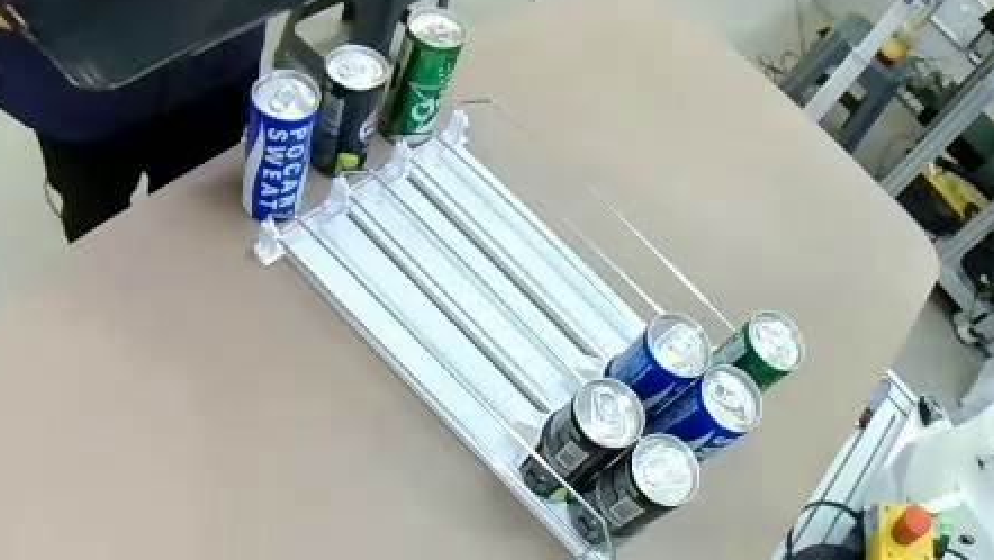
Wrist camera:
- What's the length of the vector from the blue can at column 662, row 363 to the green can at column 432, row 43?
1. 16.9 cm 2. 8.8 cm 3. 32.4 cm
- 3. 32.4 cm
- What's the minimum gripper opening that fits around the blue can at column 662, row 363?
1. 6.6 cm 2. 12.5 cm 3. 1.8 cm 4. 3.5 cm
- 1. 6.6 cm
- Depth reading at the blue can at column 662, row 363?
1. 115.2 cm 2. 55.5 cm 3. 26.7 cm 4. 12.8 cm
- 2. 55.5 cm
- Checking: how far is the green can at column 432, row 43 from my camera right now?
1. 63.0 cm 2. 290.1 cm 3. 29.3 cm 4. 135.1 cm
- 1. 63.0 cm
